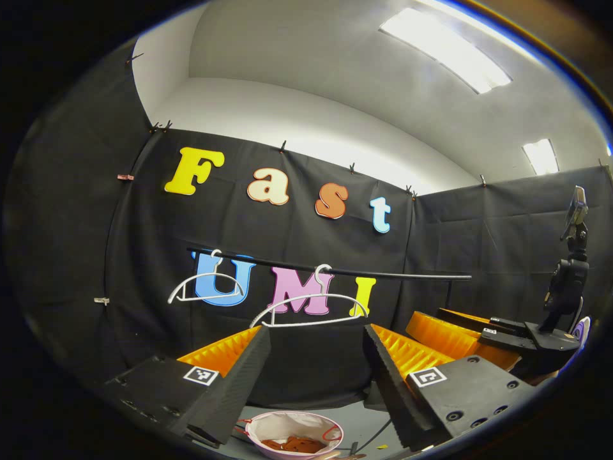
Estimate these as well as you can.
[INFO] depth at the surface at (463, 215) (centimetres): 102
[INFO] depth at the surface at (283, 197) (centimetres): 110
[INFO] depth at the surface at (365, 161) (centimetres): 175
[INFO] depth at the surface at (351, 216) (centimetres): 120
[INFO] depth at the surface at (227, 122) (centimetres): 139
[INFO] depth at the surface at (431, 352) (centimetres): 8
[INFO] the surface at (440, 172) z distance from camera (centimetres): 204
